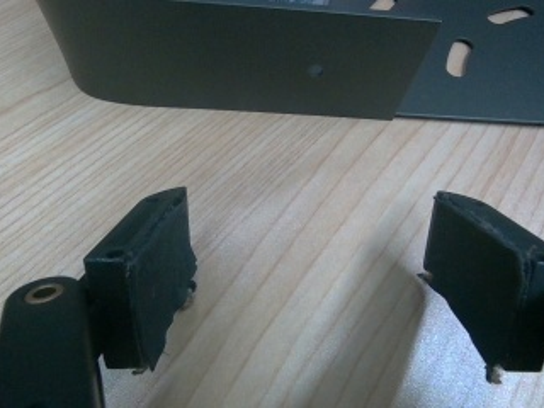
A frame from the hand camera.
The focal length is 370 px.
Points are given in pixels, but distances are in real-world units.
pixel (529, 310) distance from pixel (361, 199):
6.2 centimeters
depth of pixel (361, 199):
11.8 centimeters
far object pixel (529, 310) vs pixel (504, 101):
Pixel (504, 101)
pixel (468, 158) camera depth:
13.0 centimeters
